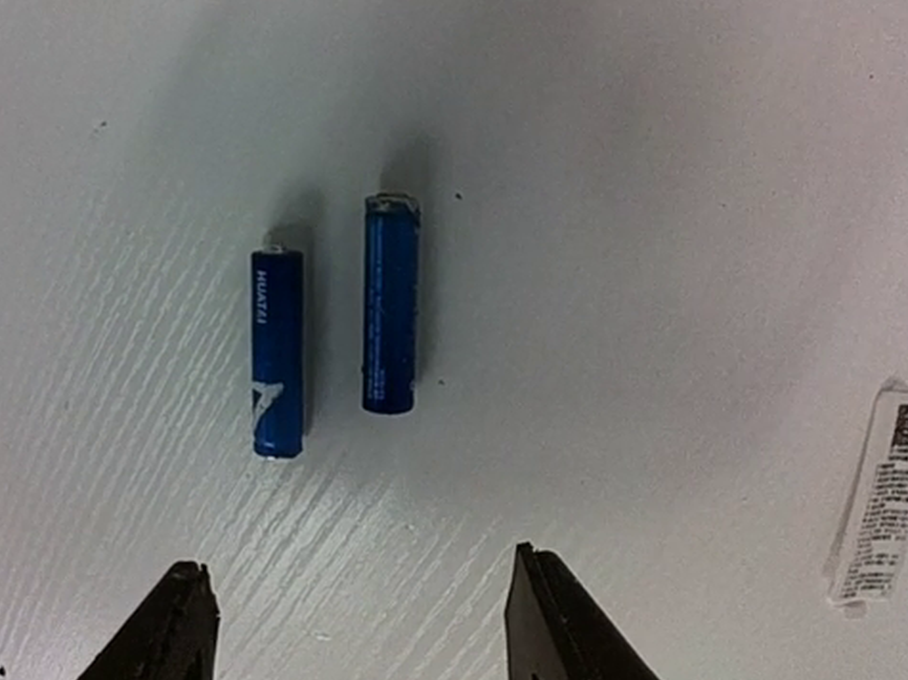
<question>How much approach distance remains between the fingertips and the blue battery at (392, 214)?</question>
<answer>5.3 cm more.</answer>
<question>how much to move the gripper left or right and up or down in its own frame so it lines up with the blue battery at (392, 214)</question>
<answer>Shift 0.7 cm right and 4.1 cm up.</answer>
